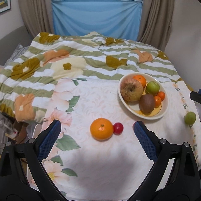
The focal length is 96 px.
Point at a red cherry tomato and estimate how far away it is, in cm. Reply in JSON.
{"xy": [118, 128], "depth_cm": 23.3}
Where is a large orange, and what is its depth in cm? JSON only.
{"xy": [101, 131], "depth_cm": 20.9}
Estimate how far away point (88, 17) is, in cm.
103.6
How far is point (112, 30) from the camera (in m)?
1.189
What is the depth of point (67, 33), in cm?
122.8
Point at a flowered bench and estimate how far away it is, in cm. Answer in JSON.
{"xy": [98, 162], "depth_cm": 19.9}
